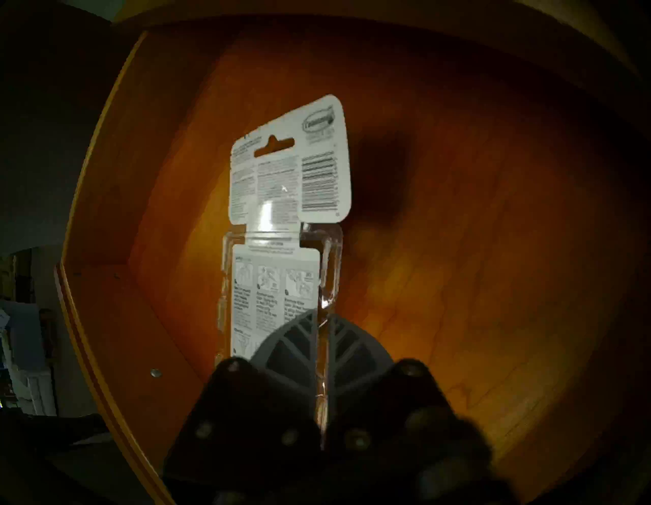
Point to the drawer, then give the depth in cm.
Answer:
(475, 247), 11.9 cm

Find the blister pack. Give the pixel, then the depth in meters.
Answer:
[278,218], 0.127 meters

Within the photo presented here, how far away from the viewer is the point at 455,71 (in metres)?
0.13

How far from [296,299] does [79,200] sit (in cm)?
24.9

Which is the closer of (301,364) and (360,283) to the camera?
(301,364)

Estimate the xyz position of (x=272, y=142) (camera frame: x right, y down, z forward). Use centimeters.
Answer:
(-2.6, -5.9, 13.1)

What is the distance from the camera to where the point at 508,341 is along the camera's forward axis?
0.11m

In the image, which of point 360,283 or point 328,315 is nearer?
point 328,315

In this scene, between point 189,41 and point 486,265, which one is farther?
point 189,41

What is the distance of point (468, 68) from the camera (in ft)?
0.40

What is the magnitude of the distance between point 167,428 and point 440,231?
22.0cm

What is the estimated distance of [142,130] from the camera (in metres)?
0.21

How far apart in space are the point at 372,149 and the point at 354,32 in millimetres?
97

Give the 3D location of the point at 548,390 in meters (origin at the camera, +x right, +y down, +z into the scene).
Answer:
(0.113, 0.070, 0.097)

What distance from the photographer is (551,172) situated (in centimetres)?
10.3

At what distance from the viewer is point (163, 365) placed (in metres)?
0.20

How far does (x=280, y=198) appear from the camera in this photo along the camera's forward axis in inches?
4.99

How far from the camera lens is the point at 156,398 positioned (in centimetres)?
16.5

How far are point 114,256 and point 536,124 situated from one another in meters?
0.39
